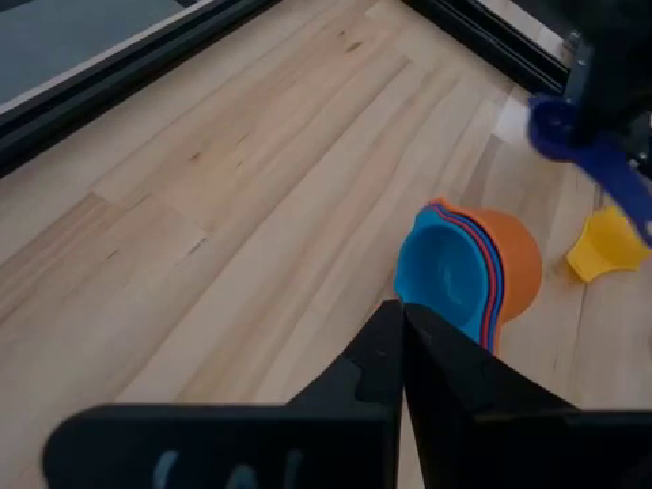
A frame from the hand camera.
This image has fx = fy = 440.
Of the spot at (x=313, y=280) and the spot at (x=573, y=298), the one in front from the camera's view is the spot at (x=313, y=280).
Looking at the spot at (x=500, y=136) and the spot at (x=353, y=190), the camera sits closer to the spot at (x=353, y=190).
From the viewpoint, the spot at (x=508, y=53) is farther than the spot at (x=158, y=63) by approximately 17.7 cm.
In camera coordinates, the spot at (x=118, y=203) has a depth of 28.4 cm.
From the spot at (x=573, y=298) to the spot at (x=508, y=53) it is 31.5 cm.
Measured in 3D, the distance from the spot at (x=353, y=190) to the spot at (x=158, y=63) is 17.1 cm.
